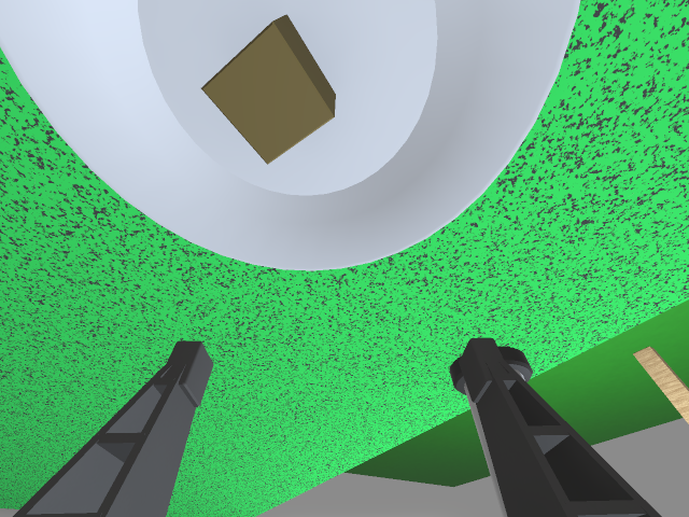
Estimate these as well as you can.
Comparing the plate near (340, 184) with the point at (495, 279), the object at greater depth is the point at (495, 279).
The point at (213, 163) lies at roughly 19 cm from the camera.
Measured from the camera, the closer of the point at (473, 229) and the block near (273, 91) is the block near (273, 91).
